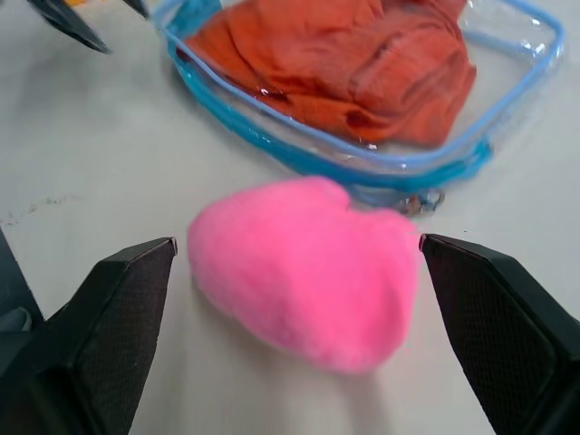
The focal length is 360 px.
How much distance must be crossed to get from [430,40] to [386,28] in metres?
0.032

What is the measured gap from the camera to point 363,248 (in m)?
0.132

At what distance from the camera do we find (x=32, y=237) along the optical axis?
214 millimetres

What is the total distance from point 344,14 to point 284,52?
0.195ft

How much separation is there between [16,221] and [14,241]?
15 mm

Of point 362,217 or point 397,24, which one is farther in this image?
point 397,24

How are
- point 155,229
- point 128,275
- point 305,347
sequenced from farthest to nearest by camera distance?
point 155,229, point 305,347, point 128,275

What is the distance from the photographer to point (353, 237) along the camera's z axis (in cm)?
13.5

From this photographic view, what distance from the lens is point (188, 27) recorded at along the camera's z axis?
0.283 metres

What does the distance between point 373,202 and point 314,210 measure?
2.86 inches

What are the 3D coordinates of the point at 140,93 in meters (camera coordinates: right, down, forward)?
(-0.115, -0.097, 0.282)

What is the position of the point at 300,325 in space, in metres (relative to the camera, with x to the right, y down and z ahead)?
(0.005, 0.036, 0.118)

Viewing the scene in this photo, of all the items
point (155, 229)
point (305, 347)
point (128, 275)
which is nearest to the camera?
point (128, 275)

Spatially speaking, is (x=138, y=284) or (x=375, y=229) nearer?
(x=138, y=284)

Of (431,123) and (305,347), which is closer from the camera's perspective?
(305,347)

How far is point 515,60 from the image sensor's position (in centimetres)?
25.9

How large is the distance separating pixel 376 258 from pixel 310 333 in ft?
0.121

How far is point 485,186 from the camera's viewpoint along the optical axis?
0.202 meters

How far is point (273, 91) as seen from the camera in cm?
23.7

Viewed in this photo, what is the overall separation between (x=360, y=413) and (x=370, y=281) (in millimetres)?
59

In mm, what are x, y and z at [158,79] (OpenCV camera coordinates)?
(-103, -112, 289)

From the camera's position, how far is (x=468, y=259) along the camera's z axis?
0.079m

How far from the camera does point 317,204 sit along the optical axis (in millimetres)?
147
